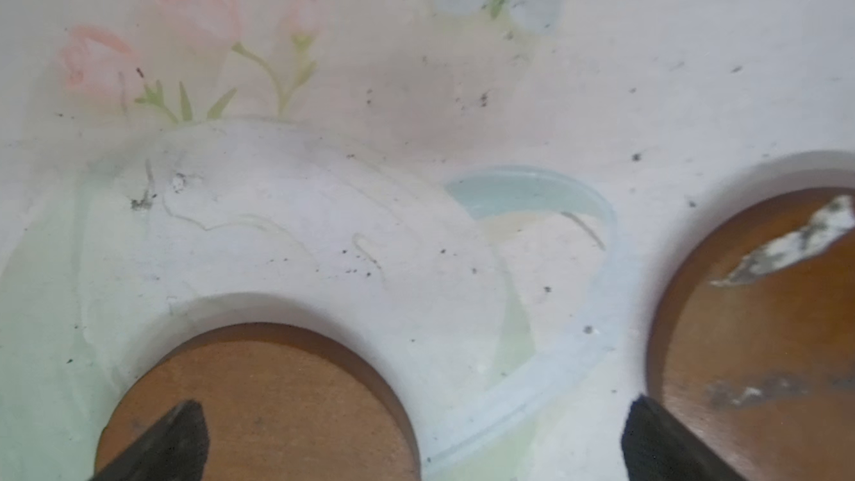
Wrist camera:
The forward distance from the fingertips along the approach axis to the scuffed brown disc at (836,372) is 3.6 cm.
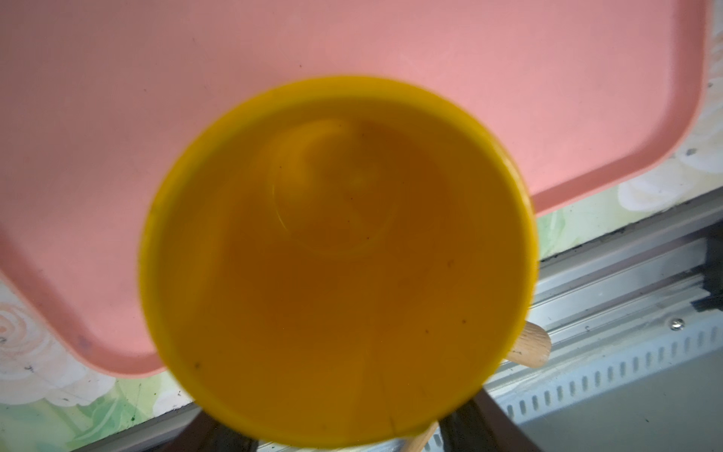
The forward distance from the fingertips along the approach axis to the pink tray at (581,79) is 9.1 cm.
